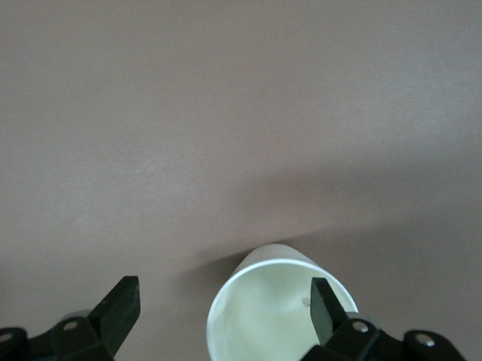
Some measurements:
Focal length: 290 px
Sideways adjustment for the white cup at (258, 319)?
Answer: Approximately 2.1 centimetres to the right.
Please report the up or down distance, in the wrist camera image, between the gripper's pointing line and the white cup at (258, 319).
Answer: Move 4.0 centimetres down.
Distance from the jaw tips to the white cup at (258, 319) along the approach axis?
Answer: 4.3 centimetres along the approach axis.
